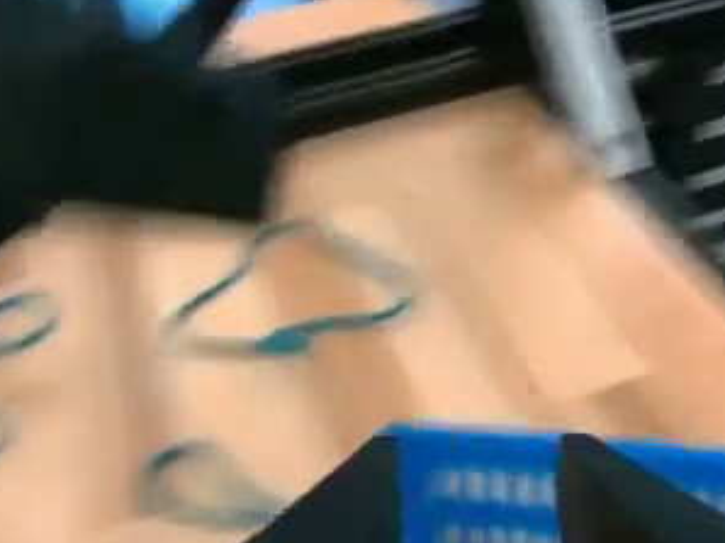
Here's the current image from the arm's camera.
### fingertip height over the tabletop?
I'd estimate 0.144 m.

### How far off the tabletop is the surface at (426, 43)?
Its height is 0.017 m.

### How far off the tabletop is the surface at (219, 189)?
Its height is 0.167 m.

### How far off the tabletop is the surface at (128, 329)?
It's 0.000 m up.

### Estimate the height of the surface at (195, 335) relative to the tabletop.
It's 0.000 m up.

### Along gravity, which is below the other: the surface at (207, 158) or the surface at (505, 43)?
The surface at (505, 43) is lower.

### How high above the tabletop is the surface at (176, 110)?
Its height is 0.182 m.

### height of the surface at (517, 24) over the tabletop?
It's 0.039 m up.

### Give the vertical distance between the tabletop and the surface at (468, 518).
Its height is 0.026 m.

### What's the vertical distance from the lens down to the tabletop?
It's 0.235 m up.

